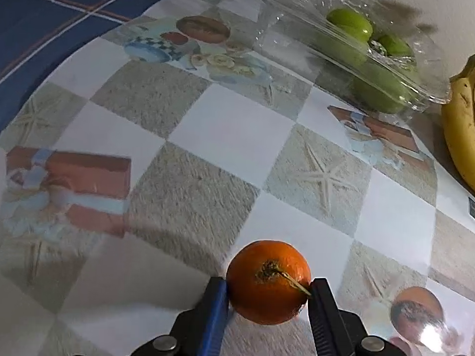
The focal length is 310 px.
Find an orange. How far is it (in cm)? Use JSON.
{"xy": [268, 275], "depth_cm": 11.6}
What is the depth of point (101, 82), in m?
0.185
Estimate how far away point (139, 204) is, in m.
0.162
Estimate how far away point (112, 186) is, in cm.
16.1
